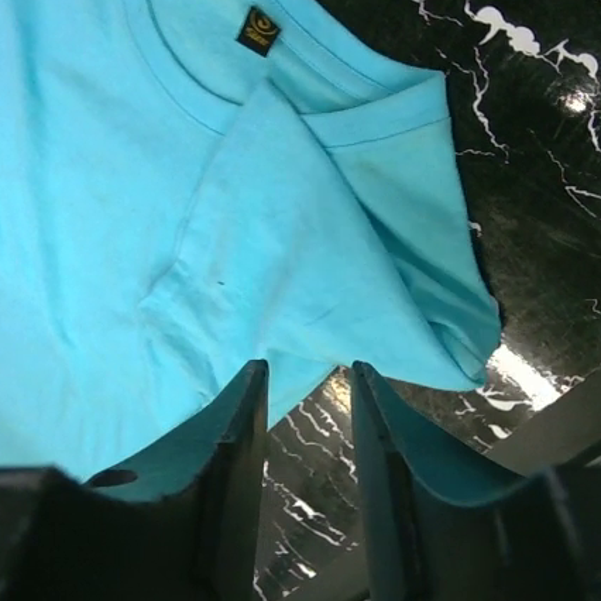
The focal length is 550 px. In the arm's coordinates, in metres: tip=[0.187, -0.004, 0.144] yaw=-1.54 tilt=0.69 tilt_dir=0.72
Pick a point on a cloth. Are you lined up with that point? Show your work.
Cloth: at (126, 205)
Spot straight below the gripper: (439, 259)
Gap right in the image ≈ -0.196 m
Gap up in the image ≈ 0.010 m
Image right, in the arm's axes = (cos(yaw), sin(yaw)) = (cos(-1.54), sin(-1.54)) = (0.031, -1.000)
Image up, in the arm's axes = (-sin(yaw), cos(yaw)) = (1.000, 0.031)
Move = gap right · image right + gap up · image up = -0.196 · (0.031, -1.000) + 0.010 · (1.000, 0.031) = (0.004, 0.196) m
Target = tip + move = (0.187, -0.004) + (0.004, 0.196) = (0.191, 0.192) m
Length of the move = √(0.004² + 0.196²) = 0.196 m
Lined up (within 0.02 m)? 0.196 ≥ 0.02, so no
